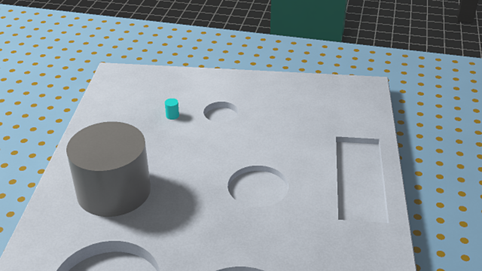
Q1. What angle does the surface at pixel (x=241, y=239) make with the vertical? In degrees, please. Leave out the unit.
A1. 90

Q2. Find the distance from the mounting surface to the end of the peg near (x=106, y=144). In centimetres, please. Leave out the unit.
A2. 2.7

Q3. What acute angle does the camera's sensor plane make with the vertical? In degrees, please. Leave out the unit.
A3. 38

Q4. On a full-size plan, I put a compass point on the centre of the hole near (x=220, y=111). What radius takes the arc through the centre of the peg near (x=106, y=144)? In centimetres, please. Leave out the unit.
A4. 7.8

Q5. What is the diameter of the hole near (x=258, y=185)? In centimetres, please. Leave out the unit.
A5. 2.9

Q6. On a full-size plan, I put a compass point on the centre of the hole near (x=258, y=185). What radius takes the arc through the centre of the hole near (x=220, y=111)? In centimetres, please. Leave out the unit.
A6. 6.2

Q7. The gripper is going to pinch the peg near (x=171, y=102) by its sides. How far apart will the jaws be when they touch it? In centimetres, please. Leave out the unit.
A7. 0.7

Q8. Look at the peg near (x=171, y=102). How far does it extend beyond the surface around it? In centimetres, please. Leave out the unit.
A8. 0.9

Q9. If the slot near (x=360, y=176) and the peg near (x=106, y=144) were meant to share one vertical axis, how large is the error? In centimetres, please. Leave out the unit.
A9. 11.6

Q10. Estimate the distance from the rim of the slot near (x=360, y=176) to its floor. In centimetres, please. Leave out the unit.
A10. 0.3

